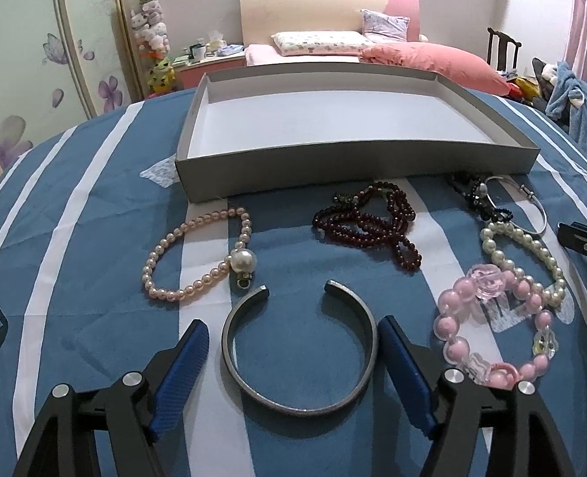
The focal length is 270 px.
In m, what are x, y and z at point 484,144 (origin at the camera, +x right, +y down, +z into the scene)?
(0.150, -0.076, 0.169)

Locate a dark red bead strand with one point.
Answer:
(370, 229)

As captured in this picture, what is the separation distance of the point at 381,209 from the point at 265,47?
1987 mm

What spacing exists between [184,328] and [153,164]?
0.158m

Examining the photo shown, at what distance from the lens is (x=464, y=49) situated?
1884mm

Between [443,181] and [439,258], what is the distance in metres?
0.080

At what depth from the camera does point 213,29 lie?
5.104 feet

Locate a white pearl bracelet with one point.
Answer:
(521, 251)

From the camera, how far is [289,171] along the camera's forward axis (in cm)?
16.7

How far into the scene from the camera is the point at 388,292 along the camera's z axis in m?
0.131

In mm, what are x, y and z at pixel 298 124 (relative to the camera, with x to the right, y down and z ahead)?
(5, -106, 241)

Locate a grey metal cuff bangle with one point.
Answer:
[299,353]

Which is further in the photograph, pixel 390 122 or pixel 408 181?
pixel 390 122

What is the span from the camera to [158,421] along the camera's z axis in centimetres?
5.9

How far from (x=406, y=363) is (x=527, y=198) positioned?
0.723ft

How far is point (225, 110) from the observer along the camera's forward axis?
268mm

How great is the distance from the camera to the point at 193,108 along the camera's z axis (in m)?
0.213

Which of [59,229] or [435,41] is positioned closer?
[59,229]

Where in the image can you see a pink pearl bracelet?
(196, 260)

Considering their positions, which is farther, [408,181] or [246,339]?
[408,181]

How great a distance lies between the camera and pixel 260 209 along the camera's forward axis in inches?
6.67

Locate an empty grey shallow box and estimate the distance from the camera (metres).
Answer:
[357, 169], 0.175 metres

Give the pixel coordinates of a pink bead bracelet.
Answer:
(495, 327)
